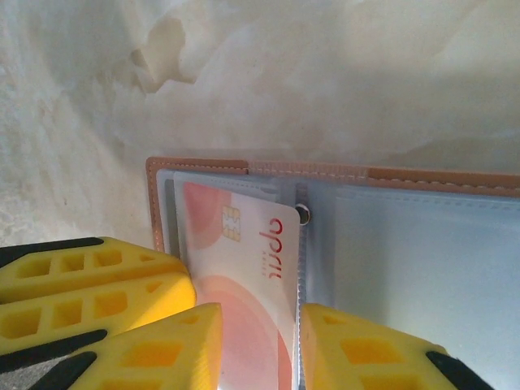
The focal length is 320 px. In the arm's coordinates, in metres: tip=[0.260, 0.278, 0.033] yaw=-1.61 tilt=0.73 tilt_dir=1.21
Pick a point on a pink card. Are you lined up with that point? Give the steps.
Pink card: pixel (244, 252)
Going straight down, the gripper lands at: (284, 303)
Gap right in the picture ≈ -0.017 m
Gap up in the picture ≈ 0.013 m
Picture right, in the arm's axes = (cos(yaw), sin(yaw)) = (cos(-1.61), sin(-1.61)) = (-0.039, -0.999)
Picture up, in the arm's axes = (-sin(yaw), cos(yaw)) = (0.999, -0.039)
Move = gap right · picture right + gap up · picture up = -0.017 · (-0.039, -0.999) + 0.013 · (0.999, -0.039) = (0.014, 0.016) m
Target = tip + move = (0.260, 0.278) + (0.014, 0.016) = (0.274, 0.294) m
Length of the move = √(0.014² + 0.016²) = 0.021 m
Lined up (within 0.02 m)? 0.021 ≥ 0.02, so no
